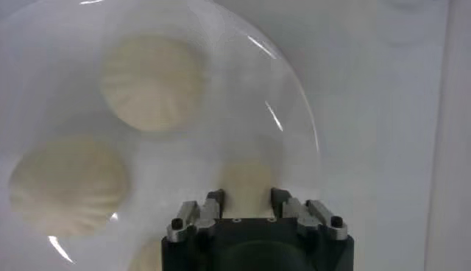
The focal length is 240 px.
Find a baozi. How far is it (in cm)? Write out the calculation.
Position in the image: (151, 82)
Edges: (102, 83), (204, 83)
Size in the image = 204 - 102 = 102 px
Actual size: about 8.7 cm
Depth = focal length * actual size / size in the image = 240 * 8.7 / 102 = 20.5 cm
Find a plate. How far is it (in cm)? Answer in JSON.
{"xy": [294, 110], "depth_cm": 24.1}
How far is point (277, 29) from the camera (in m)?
0.257
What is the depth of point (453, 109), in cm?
32.2
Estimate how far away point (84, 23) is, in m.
0.189
